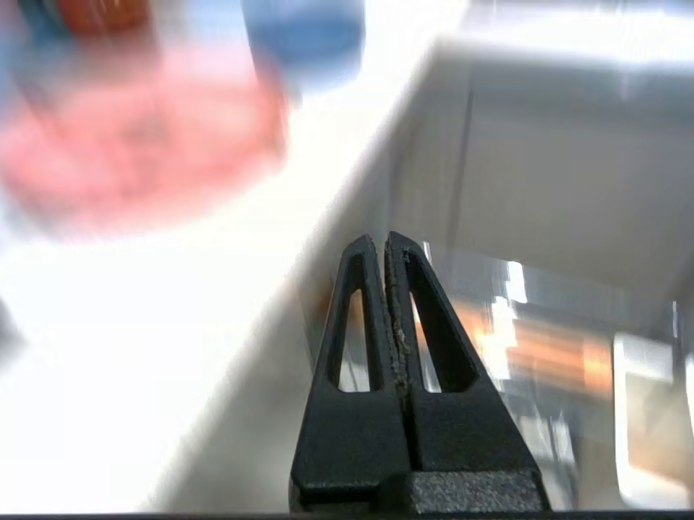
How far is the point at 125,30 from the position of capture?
0.48 metres

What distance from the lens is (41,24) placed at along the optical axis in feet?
1.57

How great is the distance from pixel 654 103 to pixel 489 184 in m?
0.20

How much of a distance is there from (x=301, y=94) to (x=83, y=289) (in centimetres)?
24.1

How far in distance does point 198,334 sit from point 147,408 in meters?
0.04

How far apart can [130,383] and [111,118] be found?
238 millimetres

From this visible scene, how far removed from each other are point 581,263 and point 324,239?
20.28 inches

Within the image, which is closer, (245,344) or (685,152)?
(245,344)

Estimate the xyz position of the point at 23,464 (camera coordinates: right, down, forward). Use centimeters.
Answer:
(-12.6, 8.0, 17.7)

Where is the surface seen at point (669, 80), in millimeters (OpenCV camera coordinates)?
(324, -181, 476)

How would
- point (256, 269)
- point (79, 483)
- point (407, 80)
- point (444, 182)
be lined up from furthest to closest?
1. point (444, 182)
2. point (407, 80)
3. point (256, 269)
4. point (79, 483)

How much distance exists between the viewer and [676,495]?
0.41 metres

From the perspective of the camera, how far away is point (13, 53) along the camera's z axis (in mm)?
445

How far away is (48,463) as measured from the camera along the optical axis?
0.582 feet

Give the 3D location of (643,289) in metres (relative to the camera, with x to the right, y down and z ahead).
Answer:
(0.419, 0.042, 0.664)

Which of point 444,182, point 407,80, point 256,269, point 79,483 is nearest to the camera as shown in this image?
point 79,483

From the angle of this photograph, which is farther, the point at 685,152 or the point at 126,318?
the point at 685,152

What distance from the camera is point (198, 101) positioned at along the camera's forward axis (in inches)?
14.93

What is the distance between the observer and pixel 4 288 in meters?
0.25

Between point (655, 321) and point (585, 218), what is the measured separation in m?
0.21

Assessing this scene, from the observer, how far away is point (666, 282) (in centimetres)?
64.2

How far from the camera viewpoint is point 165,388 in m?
0.20

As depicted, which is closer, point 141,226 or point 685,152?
point 141,226
